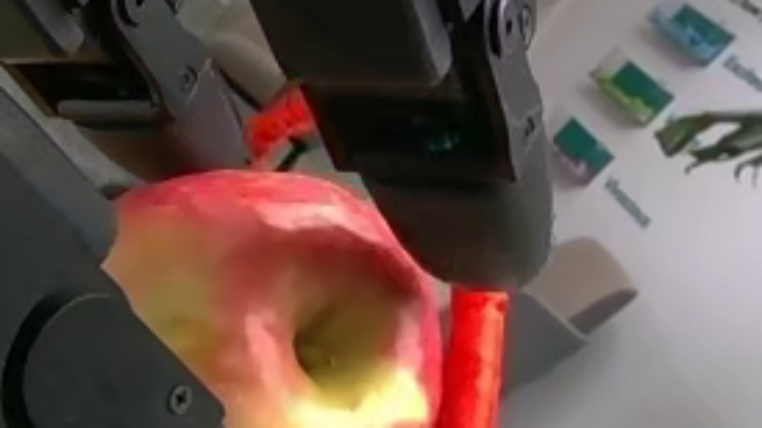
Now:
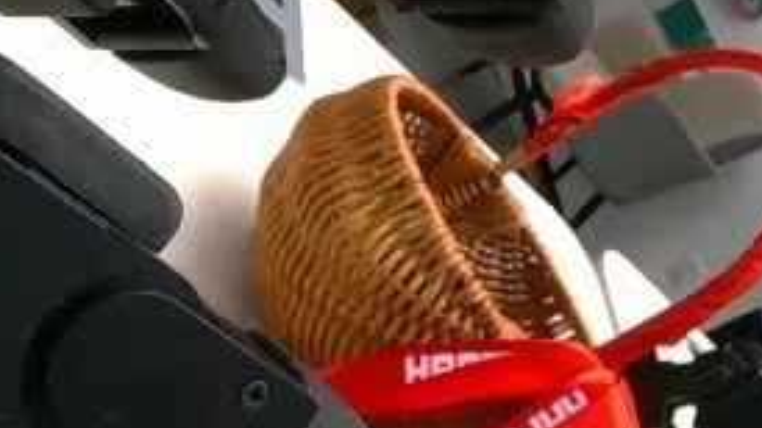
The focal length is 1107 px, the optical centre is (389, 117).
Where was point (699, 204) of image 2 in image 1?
[578, 378]
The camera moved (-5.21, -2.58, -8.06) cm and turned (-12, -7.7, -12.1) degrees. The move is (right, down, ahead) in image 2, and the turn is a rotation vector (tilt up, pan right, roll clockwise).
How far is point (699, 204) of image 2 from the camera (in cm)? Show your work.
Same point in image 1: (578, 378)
Lens distortion: small
Without the rotation = (578, 378) rotated by (12, 7.7, 12.1) degrees = (691, 196)
Parallax in x = 691 - 699 = -8 px, too small to triangulate
Depth by eye ~ 333.1 cm
